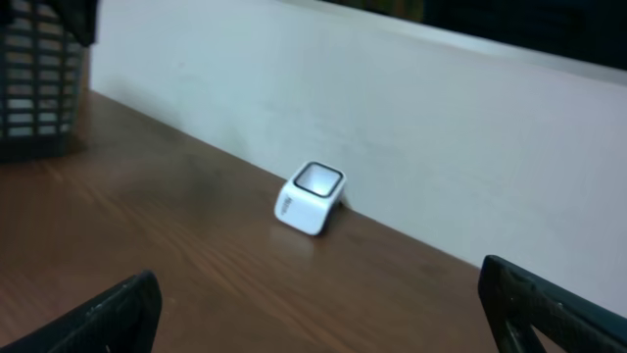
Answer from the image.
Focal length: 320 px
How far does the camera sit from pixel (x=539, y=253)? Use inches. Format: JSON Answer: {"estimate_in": 20.8}
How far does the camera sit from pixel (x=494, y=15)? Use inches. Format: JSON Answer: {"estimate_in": 21.4}
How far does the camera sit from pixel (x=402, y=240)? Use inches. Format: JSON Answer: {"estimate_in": 23.7}
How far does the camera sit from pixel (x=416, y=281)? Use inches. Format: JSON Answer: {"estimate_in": 19.3}
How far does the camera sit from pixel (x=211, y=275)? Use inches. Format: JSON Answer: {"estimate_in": 15.4}
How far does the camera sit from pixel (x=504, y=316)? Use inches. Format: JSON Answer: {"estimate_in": 3.2}
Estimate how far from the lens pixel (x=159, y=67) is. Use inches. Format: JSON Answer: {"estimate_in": 32.3}
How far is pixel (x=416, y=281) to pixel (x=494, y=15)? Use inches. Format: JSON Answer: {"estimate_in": 18.5}
